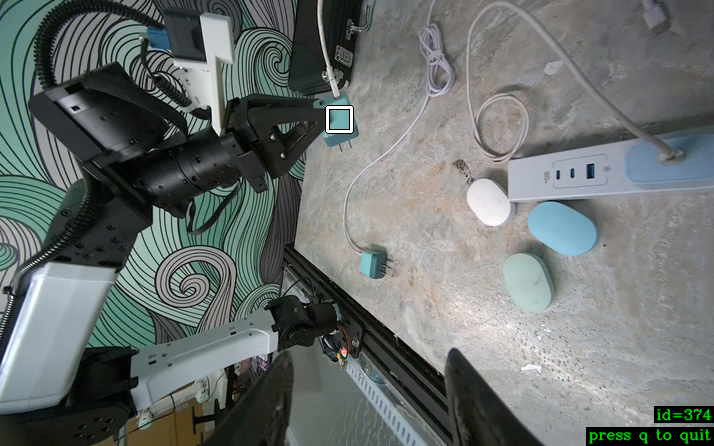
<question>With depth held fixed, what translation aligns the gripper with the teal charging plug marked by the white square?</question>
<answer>left 2.8 cm; up 5.7 cm</answer>
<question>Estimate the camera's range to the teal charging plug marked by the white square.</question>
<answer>27.8 cm</answer>
